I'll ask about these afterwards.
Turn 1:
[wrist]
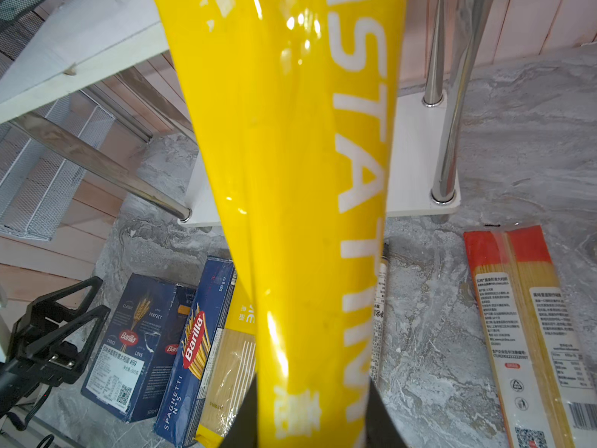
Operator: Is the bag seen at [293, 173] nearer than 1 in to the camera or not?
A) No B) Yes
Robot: A
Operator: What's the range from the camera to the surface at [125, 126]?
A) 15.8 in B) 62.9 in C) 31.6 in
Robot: C
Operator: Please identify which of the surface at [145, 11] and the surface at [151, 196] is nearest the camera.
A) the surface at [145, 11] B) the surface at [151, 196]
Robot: A
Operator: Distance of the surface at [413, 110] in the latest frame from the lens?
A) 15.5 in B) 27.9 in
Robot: A
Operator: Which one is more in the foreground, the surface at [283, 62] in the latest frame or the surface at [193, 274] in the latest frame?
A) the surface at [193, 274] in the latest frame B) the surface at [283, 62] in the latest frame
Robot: B
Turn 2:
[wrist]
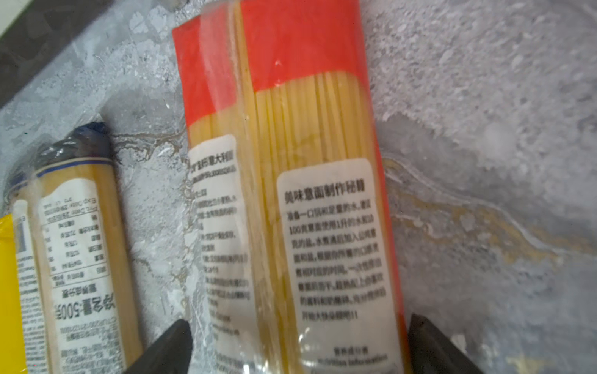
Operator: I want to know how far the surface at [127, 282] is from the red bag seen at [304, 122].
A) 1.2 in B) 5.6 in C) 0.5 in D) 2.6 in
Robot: B
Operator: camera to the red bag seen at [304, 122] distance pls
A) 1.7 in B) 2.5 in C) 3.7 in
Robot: C
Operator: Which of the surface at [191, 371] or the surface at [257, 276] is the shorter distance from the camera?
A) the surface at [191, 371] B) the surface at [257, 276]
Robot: B
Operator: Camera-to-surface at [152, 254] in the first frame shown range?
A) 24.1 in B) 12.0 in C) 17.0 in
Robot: A
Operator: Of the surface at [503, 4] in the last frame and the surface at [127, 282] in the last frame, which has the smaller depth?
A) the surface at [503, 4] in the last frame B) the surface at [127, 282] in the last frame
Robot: A
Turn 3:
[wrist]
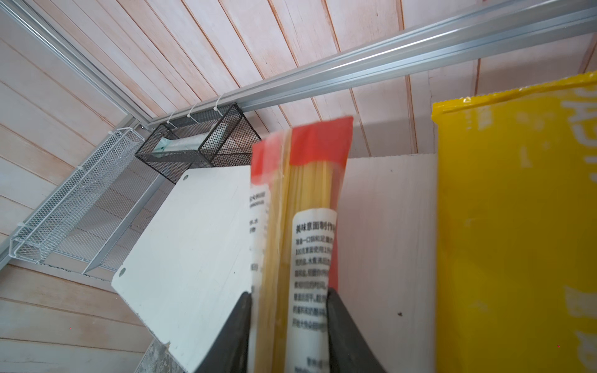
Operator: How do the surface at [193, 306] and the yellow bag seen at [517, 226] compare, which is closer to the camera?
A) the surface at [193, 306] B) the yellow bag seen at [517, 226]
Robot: B
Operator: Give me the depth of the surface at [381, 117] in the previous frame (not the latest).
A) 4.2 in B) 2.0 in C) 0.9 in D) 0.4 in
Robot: A
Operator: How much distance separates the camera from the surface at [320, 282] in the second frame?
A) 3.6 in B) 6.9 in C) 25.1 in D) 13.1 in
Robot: A
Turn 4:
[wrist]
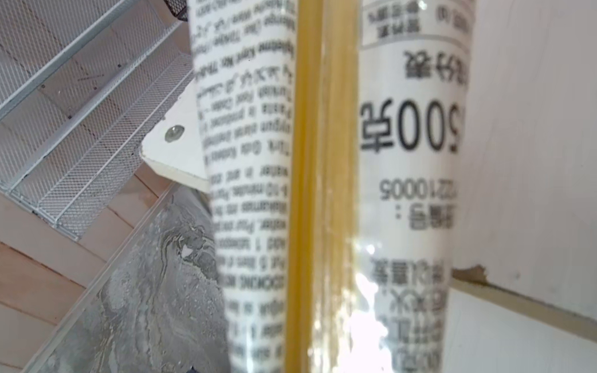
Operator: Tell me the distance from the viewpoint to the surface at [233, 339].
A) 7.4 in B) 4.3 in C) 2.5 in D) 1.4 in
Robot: C
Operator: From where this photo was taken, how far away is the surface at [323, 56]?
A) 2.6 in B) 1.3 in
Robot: A
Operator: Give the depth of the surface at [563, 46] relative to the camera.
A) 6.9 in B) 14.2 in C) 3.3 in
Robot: A
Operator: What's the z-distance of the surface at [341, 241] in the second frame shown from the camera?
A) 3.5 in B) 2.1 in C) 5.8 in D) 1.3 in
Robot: A
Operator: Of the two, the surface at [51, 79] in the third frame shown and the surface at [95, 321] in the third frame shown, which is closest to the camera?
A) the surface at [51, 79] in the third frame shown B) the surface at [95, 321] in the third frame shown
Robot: A
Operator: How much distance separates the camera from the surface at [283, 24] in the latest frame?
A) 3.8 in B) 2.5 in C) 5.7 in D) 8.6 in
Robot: B
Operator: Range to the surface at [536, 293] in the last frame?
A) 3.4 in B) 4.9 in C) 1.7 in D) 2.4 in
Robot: B
